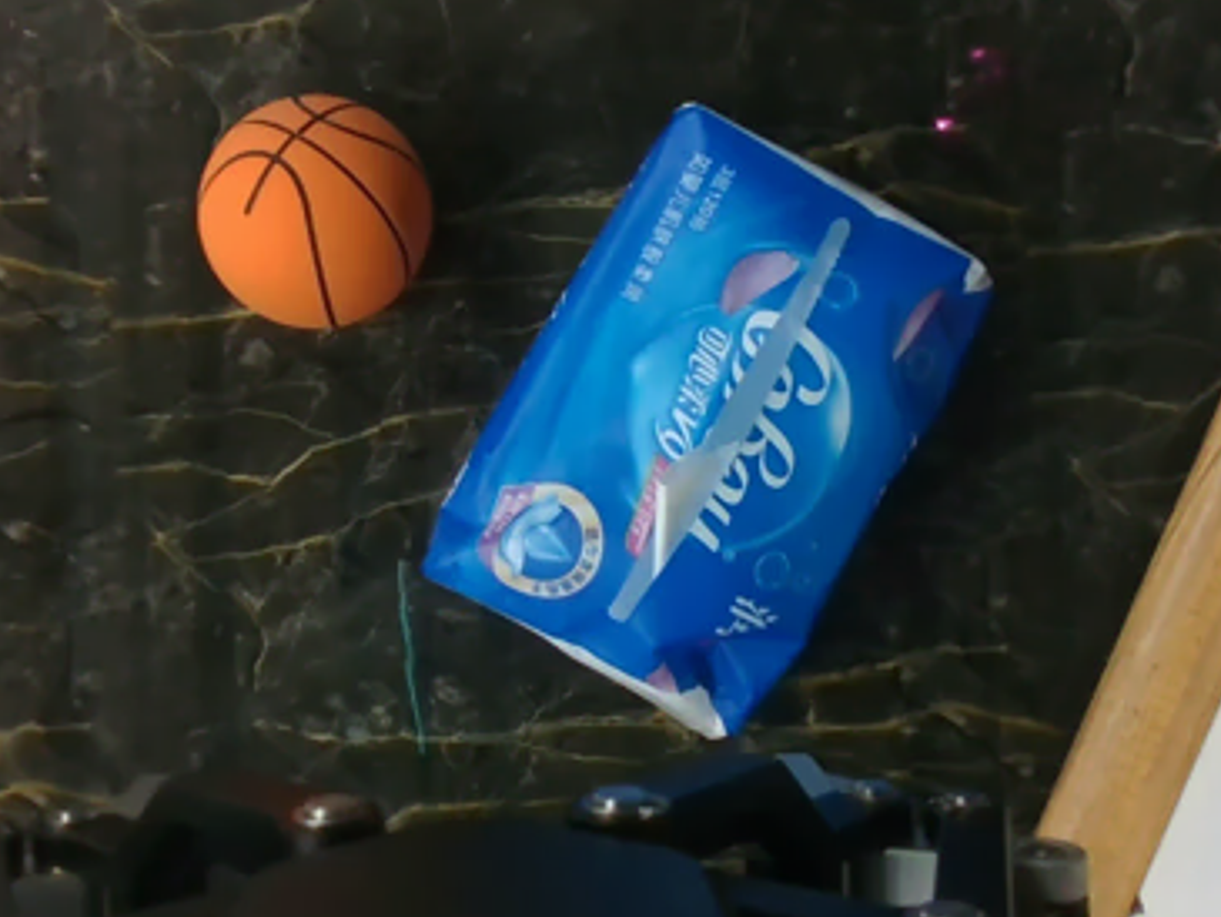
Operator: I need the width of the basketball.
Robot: I'd say 6 centimeters.
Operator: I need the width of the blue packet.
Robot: I'd say 9 centimeters.
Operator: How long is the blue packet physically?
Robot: around 14 centimeters
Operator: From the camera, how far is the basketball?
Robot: I'd estimate 37 centimeters.
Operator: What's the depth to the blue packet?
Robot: Looks like 37 centimeters.
